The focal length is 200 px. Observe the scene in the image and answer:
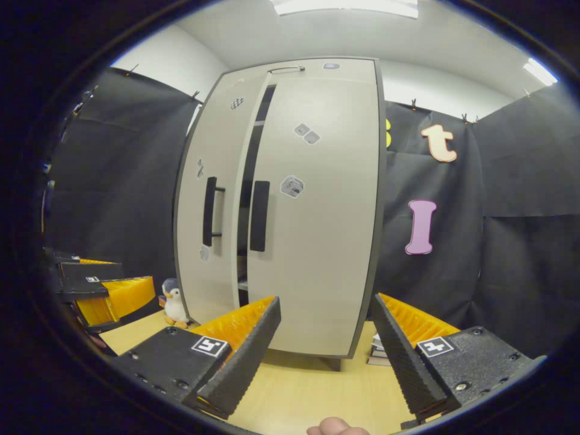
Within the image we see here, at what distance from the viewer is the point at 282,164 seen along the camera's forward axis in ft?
1.24

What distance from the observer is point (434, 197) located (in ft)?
2.28

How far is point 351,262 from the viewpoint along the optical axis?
352mm

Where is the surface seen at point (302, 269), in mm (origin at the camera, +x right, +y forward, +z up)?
(24, 376, -117)

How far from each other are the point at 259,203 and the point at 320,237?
0.464 feet

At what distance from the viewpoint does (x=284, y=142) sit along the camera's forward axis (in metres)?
0.38

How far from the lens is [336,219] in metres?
0.36

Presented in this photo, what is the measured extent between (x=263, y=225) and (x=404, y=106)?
0.97 m

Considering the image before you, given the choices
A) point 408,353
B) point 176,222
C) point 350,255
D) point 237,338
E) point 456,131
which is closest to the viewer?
point 408,353

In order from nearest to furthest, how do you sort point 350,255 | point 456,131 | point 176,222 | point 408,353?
1. point 408,353
2. point 350,255
3. point 176,222
4. point 456,131

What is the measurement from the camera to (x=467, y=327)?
0.54m

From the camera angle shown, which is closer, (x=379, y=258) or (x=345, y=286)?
(x=345, y=286)

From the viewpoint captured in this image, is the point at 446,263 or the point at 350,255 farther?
the point at 446,263

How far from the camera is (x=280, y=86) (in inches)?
14.97

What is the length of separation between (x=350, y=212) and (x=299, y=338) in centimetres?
35.6

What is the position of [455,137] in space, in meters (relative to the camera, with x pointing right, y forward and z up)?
(0.802, 0.626, 0.481)

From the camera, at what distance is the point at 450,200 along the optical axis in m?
0.67

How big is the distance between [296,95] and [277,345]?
0.70 metres

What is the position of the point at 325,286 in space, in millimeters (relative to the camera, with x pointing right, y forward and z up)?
(69, 368, -160)

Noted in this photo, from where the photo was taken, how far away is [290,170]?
1.225ft

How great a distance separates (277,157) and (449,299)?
3.522ft

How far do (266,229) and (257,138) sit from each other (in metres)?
0.23

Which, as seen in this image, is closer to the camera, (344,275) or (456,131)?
(344,275)
